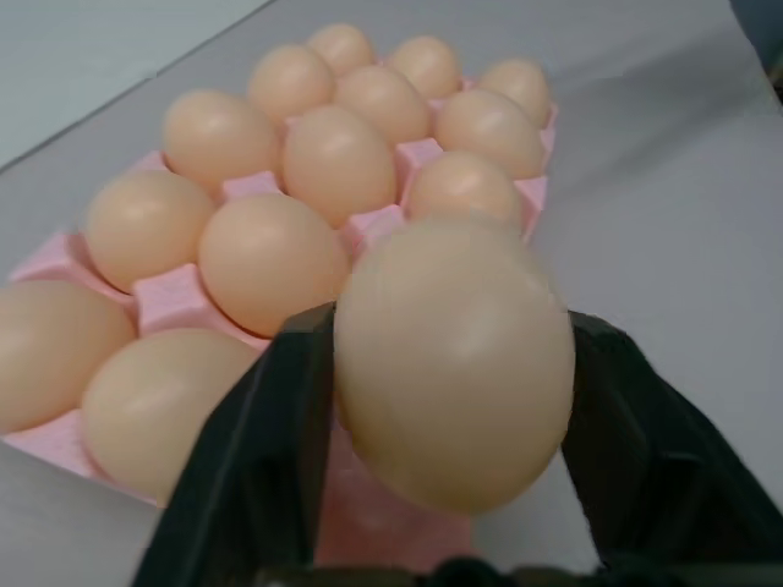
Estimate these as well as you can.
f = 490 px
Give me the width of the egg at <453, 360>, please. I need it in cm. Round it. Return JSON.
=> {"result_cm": 4}
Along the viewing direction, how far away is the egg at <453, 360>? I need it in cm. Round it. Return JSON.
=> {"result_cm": 7}
